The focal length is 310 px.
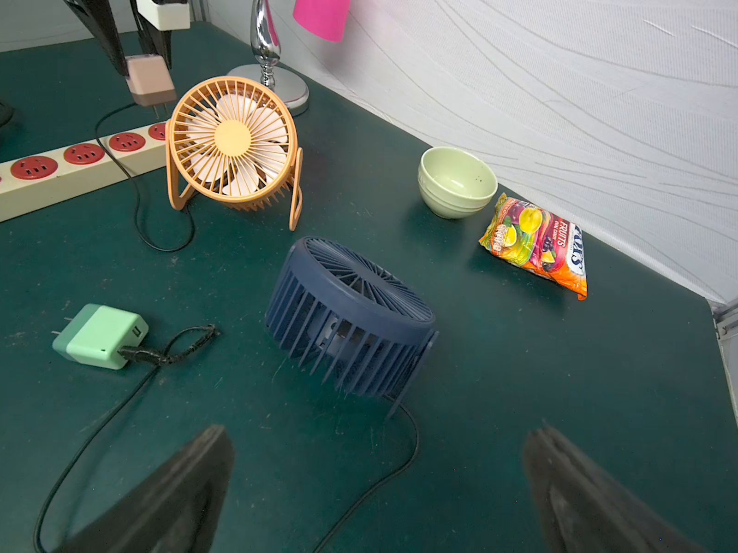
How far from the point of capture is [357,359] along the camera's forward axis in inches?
9.17

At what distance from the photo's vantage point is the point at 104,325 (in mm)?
261

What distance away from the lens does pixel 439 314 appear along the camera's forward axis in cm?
37.6

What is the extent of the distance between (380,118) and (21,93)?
1.854 ft

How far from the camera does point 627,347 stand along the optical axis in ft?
1.349

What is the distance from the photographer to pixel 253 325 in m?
0.319

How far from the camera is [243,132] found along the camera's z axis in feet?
1.161

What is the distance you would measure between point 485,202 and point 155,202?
1.427 ft

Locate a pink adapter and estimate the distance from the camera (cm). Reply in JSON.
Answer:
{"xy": [149, 79], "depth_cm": 34.2}

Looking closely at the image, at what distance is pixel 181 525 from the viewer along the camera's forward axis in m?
0.071

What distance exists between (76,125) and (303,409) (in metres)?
0.496

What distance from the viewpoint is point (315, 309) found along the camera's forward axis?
223mm

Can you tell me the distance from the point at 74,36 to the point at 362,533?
86.9 cm

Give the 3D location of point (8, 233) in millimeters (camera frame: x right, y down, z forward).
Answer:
(-370, -41, 319)

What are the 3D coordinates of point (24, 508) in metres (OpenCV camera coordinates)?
(-0.229, 0.144, 0.210)

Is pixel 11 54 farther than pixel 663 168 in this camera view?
Yes

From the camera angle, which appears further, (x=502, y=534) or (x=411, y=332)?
(x=502, y=534)

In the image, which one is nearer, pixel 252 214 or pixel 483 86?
pixel 252 214
